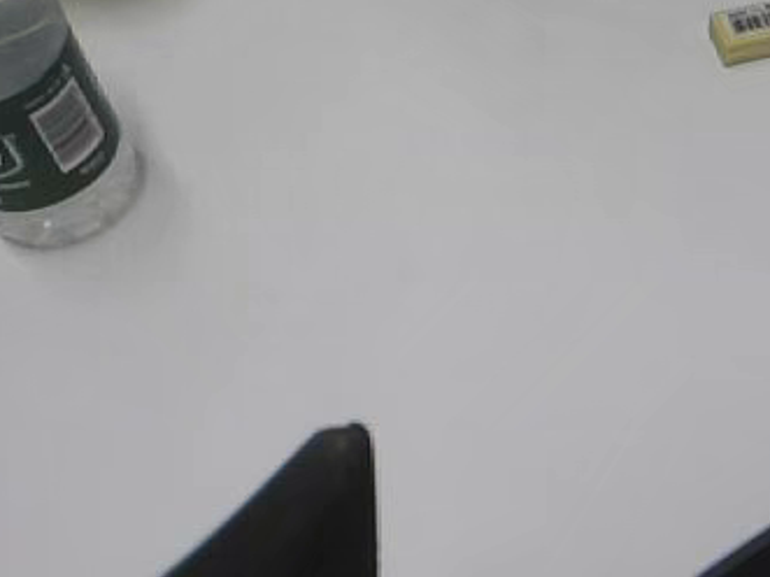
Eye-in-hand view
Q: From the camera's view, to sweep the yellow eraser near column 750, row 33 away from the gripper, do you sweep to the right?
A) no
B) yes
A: B
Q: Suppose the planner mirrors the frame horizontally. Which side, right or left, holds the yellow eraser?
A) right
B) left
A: B
